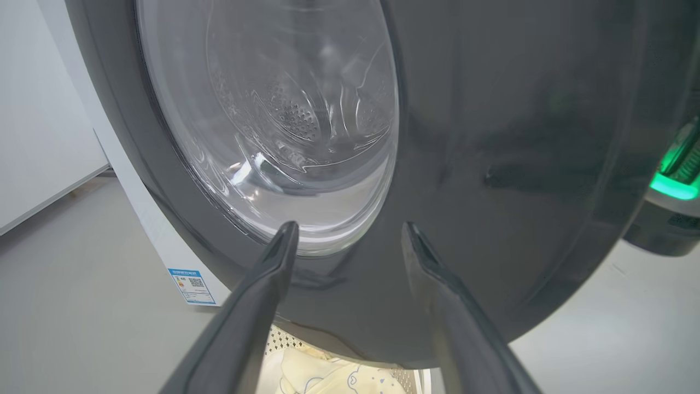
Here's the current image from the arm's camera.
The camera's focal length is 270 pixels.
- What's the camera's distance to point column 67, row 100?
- 91 cm.
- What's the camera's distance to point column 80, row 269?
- 69 cm.
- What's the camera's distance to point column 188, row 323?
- 56 cm.
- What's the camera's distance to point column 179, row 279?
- 52 cm.
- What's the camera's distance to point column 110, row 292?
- 63 cm.
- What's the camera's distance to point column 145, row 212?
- 43 cm.
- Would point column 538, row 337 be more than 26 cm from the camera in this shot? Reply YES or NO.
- YES.
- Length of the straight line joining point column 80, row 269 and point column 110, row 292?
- 16 cm.
